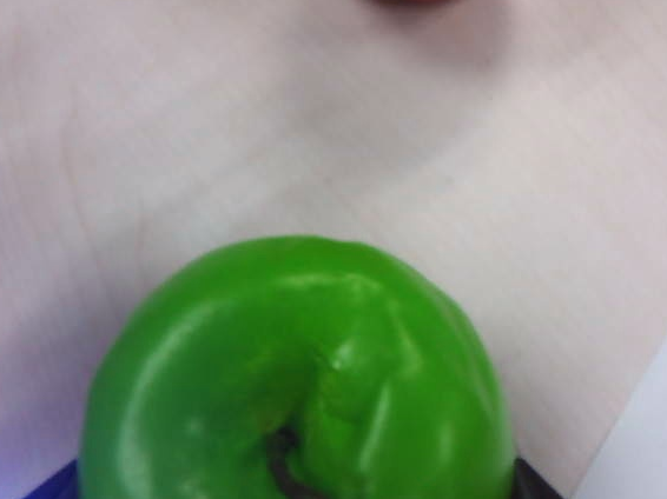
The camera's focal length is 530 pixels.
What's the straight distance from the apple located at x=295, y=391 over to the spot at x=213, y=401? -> 1.3 cm
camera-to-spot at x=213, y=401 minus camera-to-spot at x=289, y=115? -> -8.8 cm
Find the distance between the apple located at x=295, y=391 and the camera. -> 8.7 cm
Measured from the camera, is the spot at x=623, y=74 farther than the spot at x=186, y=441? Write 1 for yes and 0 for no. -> 1
